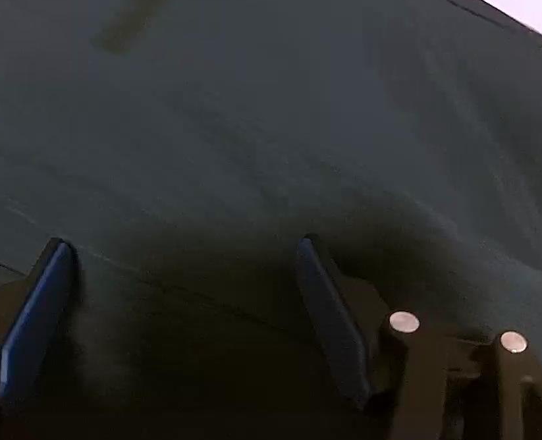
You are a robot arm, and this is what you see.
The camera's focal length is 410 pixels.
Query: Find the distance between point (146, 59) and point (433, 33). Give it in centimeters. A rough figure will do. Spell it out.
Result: fourteen centimetres
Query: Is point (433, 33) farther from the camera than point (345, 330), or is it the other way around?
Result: point (433, 33)
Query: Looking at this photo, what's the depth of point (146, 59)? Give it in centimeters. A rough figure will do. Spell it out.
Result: fifteen centimetres
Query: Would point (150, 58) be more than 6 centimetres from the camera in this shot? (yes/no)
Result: yes
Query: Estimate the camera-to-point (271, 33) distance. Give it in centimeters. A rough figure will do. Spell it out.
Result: sixteen centimetres
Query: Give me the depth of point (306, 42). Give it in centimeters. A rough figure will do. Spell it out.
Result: sixteen centimetres
